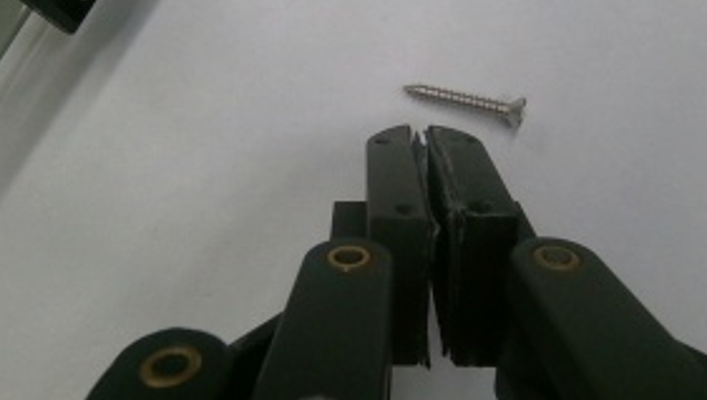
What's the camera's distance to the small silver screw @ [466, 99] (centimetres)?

Approximately 11.2 cm

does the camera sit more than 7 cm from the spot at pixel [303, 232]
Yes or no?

Yes

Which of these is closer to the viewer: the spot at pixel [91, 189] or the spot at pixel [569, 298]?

The spot at pixel [569, 298]

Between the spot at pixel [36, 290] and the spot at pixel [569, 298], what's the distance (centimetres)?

Approximately 9.6 cm

